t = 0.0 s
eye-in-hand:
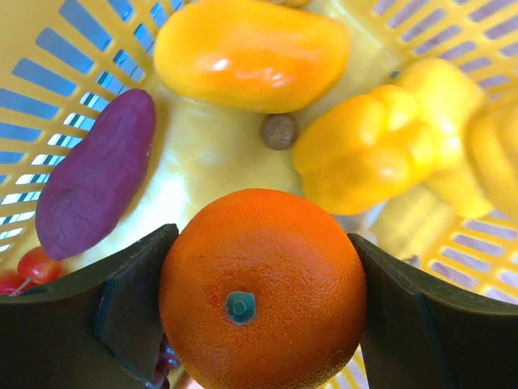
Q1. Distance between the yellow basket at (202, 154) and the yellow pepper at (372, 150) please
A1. 4.9 inches

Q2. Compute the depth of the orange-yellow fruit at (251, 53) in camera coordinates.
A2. 6.9 inches

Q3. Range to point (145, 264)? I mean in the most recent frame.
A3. 4.2 inches

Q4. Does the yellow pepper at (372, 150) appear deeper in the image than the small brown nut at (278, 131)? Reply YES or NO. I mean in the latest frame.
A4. NO

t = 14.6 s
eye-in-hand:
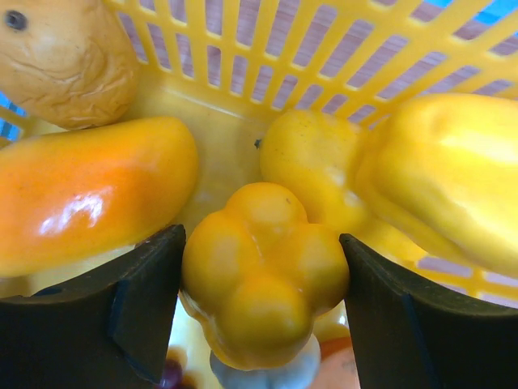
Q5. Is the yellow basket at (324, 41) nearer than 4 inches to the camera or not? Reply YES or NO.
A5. NO

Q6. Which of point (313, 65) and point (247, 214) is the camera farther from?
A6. point (313, 65)

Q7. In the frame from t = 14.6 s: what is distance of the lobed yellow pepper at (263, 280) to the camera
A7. 4.2 inches

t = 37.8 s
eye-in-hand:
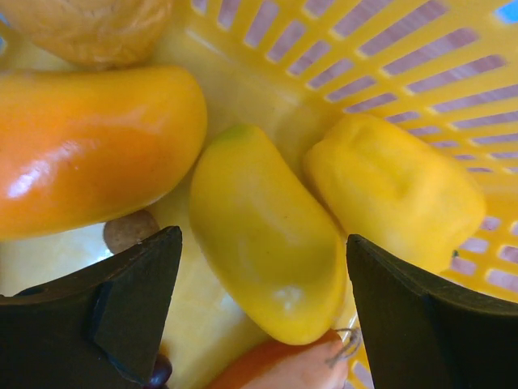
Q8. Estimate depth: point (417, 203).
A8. 5.8 inches

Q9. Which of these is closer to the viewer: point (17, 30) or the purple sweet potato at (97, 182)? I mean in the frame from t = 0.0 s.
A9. point (17, 30)

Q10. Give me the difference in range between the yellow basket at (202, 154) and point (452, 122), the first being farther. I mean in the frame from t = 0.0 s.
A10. 1.8 inches

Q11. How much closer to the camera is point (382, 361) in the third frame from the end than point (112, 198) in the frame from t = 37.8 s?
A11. 1.3 inches

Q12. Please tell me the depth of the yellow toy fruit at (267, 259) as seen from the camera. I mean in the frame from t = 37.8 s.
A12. 5.7 inches

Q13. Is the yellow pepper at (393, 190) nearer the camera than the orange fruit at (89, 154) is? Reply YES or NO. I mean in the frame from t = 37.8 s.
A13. NO

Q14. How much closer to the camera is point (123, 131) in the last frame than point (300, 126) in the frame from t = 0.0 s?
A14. 4.2 inches

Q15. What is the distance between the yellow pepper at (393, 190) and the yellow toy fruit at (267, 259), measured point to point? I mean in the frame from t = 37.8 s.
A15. 2.6 inches

